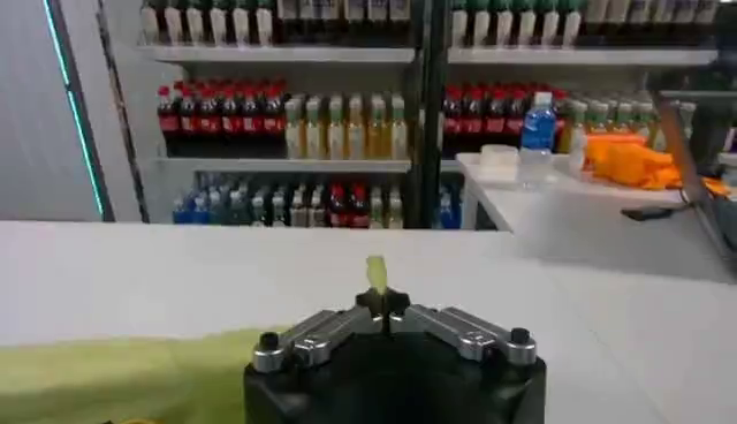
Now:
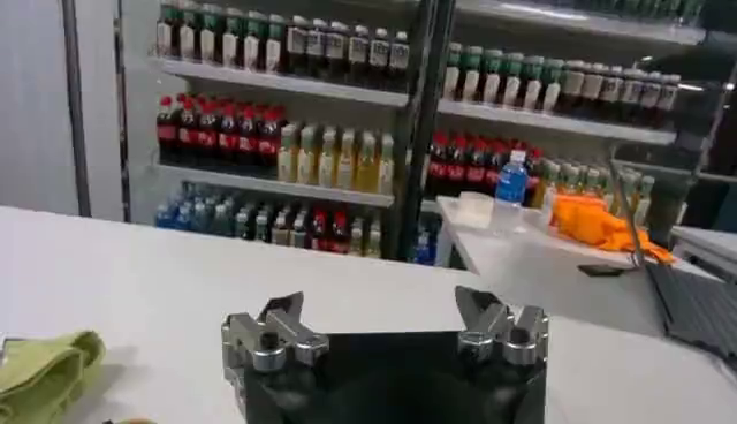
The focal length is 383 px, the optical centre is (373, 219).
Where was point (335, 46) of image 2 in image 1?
[329, 6]
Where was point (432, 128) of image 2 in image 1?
[443, 82]
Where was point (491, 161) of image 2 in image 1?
[511, 109]
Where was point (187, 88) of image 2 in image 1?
[183, 74]
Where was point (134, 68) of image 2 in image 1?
[126, 61]
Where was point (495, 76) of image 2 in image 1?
[507, 14]
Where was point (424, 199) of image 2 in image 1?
[443, 159]
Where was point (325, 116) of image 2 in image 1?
[329, 85]
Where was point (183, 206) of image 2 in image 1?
[198, 197]
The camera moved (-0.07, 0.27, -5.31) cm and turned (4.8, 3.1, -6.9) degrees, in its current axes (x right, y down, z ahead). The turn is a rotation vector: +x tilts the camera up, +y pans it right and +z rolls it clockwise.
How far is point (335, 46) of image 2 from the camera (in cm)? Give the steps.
Same point in image 1: (329, 6)
Lens distortion: small
Without the rotation = (329, 6) rotated by (-4.8, -3.1, 6.9) degrees = (333, 40)
Shift in y = 40 - 46 = -6 px, too small to triangulate
Estimated depth ≈ 130.2 cm
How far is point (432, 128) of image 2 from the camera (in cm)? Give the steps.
Same point in image 1: (443, 82)
Lens distortion: small
Without the rotation = (443, 82) rotated by (-4.8, -3.1, 6.9) degrees = (434, 126)
Shift in x = 434 - 432 = 2 px, too small to triangulate
Estimated depth ≈ 122.7 cm
